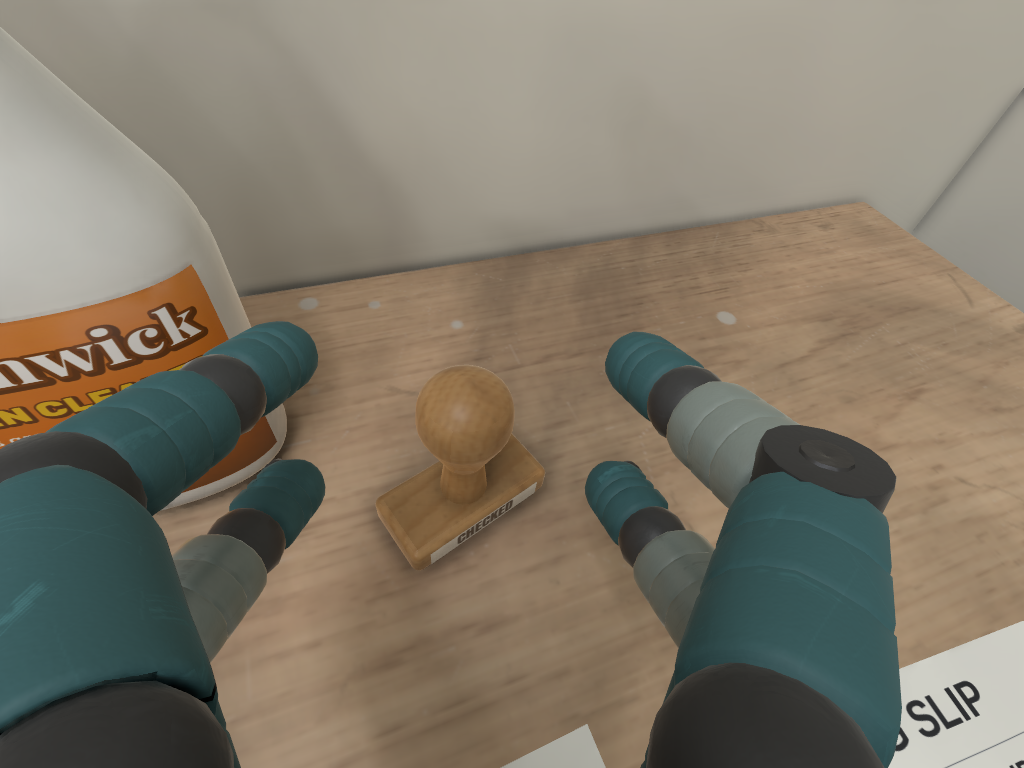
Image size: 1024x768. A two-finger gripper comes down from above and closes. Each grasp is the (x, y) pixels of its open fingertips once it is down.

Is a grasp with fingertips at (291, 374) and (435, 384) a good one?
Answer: No

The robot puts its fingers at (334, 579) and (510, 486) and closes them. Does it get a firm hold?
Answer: No

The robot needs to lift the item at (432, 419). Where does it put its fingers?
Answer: [[384, 444], [540, 446]]

